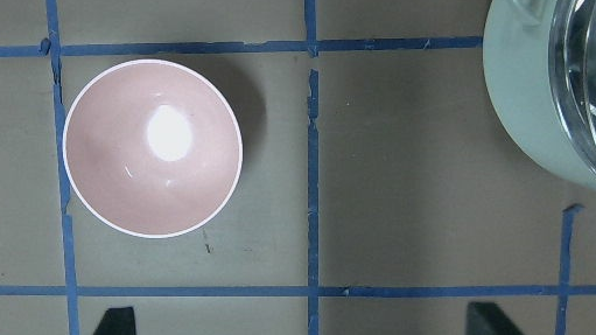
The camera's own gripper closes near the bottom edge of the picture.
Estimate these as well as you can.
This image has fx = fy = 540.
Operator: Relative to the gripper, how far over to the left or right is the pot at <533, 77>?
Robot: 18 cm right
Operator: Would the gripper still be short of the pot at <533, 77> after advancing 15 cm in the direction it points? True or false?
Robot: True
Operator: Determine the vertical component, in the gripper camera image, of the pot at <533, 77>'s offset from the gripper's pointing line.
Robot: 7 cm up
